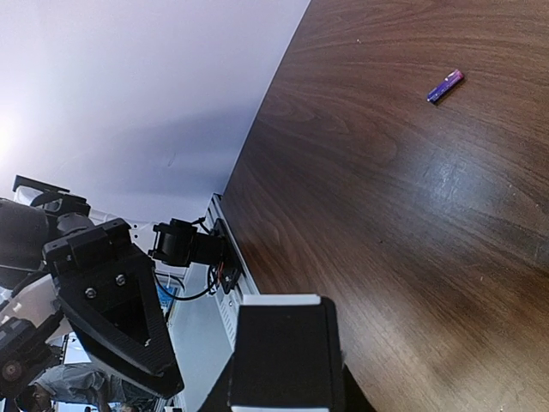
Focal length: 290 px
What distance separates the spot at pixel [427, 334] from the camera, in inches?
7.7 in

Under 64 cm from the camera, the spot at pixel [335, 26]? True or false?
true

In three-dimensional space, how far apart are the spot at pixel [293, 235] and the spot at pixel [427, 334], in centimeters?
23.3 cm

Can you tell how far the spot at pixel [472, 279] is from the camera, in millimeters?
178 mm

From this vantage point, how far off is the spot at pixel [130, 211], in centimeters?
68.9 cm

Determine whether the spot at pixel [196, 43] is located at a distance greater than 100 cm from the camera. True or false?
false

